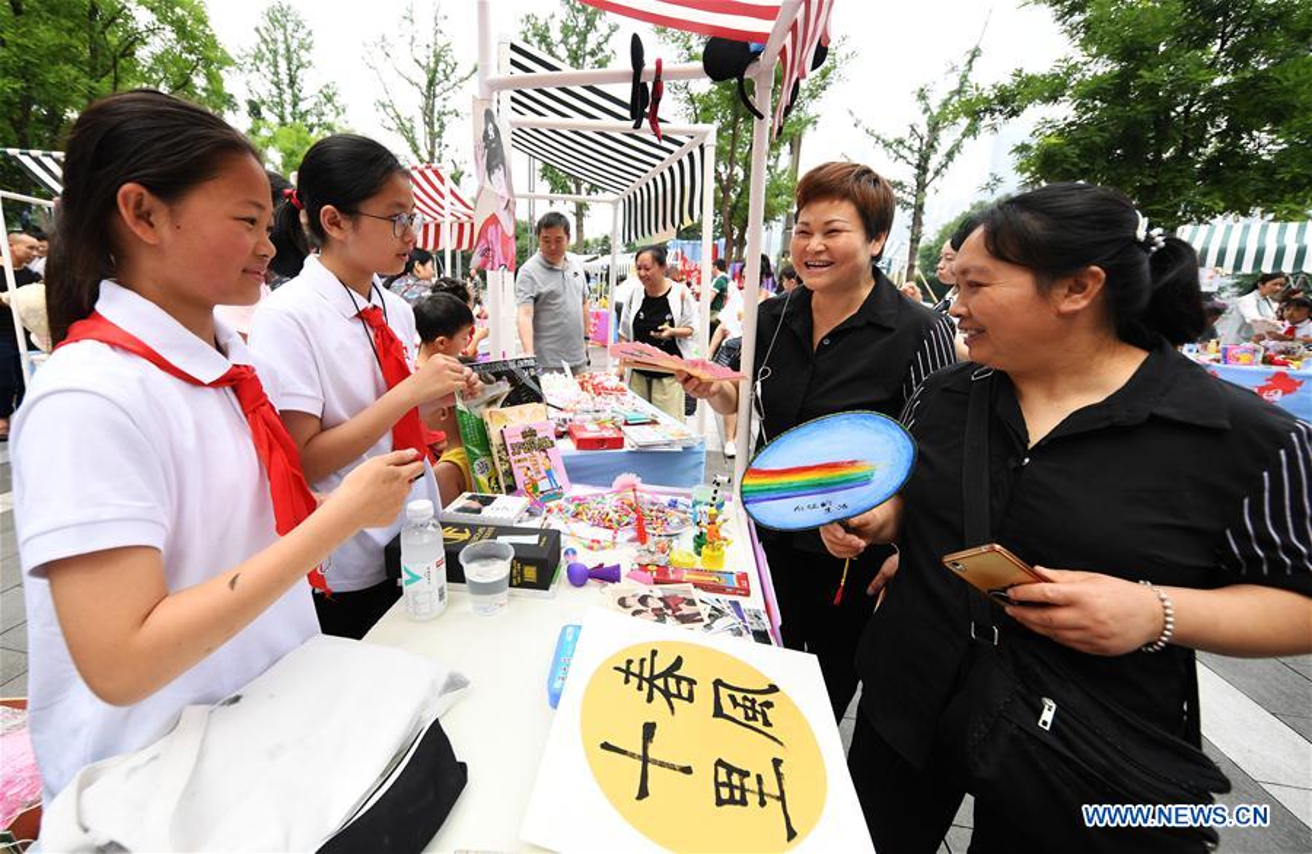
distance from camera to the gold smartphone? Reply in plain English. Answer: I'd estimate 0.76 m.
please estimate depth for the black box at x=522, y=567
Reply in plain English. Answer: Looks like 1.07 m.
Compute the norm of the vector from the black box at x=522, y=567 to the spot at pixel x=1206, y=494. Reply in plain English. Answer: Best guess: 0.90 m.
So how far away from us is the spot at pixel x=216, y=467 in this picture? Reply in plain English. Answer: The depth is 0.72 m.
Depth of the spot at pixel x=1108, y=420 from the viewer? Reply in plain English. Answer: Looks like 0.79 m.
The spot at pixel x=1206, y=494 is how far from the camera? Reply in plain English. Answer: I'd say 0.76 m.
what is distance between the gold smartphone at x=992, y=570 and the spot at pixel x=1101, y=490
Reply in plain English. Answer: Roughly 0.17 m in a straight line.
